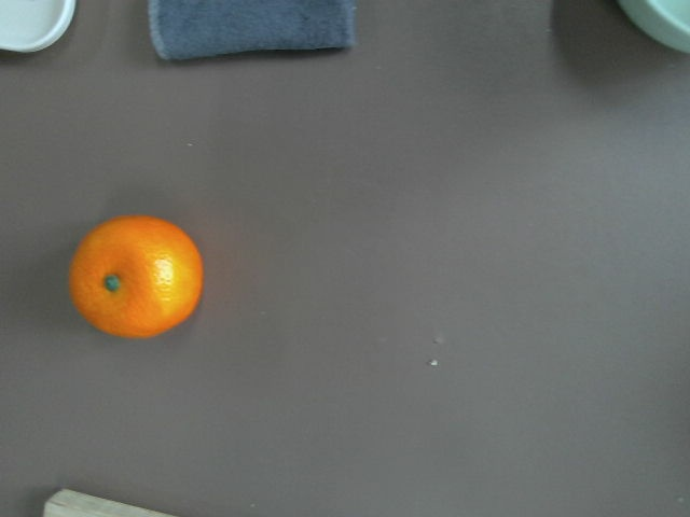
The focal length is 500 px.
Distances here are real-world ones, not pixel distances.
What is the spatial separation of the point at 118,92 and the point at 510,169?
257mm

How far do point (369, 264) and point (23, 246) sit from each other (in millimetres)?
234

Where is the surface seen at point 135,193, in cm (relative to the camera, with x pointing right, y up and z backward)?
(-13.9, 4.2, -32.8)

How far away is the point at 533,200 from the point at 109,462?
1.071ft

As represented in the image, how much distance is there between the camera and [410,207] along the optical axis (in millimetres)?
311

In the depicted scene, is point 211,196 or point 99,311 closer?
point 99,311

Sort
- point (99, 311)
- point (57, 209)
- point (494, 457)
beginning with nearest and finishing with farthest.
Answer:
point (99, 311)
point (494, 457)
point (57, 209)

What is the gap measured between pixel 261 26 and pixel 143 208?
0.453 ft

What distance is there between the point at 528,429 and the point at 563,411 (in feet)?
0.077

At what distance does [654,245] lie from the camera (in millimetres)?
298

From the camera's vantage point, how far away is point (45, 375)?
1.112 ft

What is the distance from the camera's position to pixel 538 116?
0.301 meters

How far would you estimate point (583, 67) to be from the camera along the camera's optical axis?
0.976 feet

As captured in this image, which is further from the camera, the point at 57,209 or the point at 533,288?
the point at 57,209

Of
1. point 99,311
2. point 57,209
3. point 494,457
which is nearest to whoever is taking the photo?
point 99,311

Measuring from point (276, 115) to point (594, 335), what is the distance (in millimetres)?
240

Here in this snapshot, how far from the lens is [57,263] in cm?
33.5

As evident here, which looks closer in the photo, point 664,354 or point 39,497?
point 664,354

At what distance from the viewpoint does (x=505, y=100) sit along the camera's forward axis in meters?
0.303

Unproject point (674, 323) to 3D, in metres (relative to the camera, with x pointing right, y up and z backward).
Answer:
(0.197, -0.040, -0.299)

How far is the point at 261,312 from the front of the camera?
0.323 metres

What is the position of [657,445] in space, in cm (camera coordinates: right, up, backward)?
(18.9, -11.5, -30.2)

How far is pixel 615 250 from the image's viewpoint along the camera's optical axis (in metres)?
0.300
